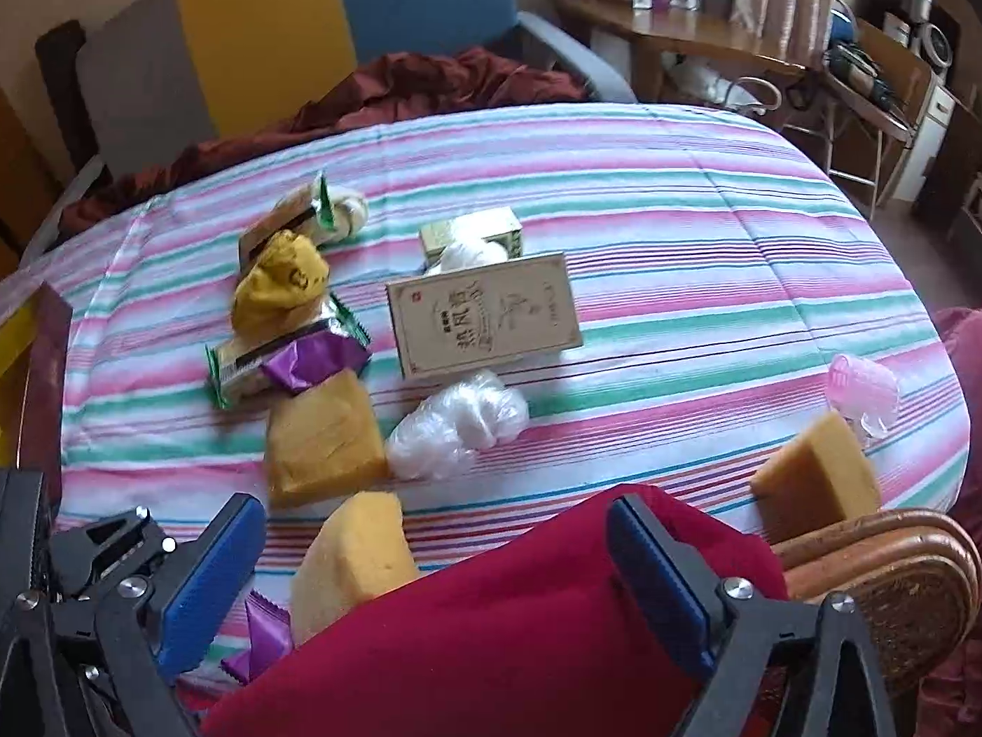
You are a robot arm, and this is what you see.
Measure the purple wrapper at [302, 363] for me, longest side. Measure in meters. 0.055 m
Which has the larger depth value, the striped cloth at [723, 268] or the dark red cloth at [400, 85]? the dark red cloth
